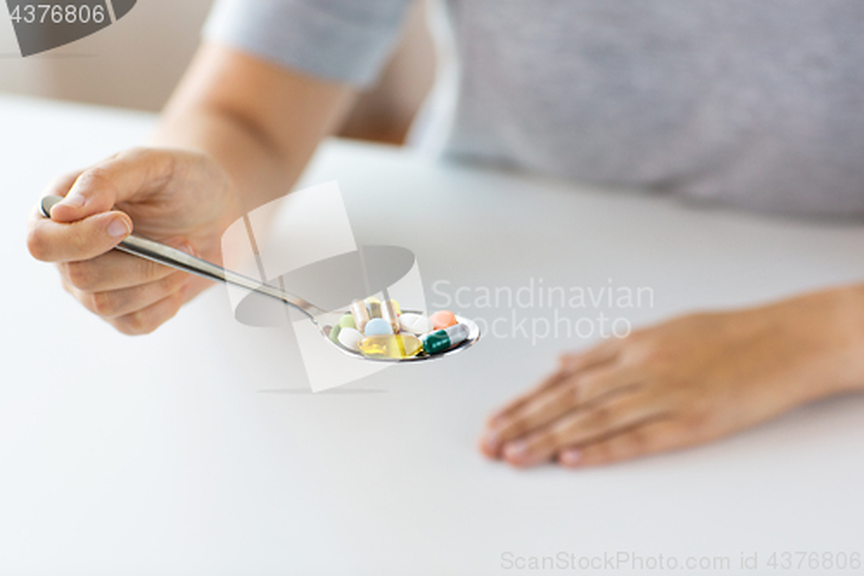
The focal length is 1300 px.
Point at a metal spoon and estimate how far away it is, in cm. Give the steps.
Pixel: (254, 286)
Edges: (40, 206), (465, 348)
Span in the image = √((465 − 40)² + (348 − 206)²) = 448 px
True span ≈ 17.9 cm
Depth = focal length × true span / span in the image = 1300 × 17.9 / 448 = 51.9 cm
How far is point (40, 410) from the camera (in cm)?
70.5
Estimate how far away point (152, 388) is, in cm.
73.0
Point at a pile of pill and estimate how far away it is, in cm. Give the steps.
Pixel: (396, 331)
Edges: (330, 327), (467, 334)
Span in the image = √((467 − 330)² + (334 − 327)²) = 137 px
True span ≈ 5.5 cm
Depth = focal length × true span / span in the image = 1300 × 5.5 / 137 = 52.2 cm
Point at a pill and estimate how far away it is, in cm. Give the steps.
Pixel: (391, 346)
Edges: (360, 346), (422, 345)
Span in the image = √((422 − 360)² + (346 − 345)²) = 62 px
True span ≈ 2.5 cm
Depth = focal length × true span / span in the image = 1300 × 2.5 / 62 = 52.4 cm
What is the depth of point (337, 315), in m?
0.532
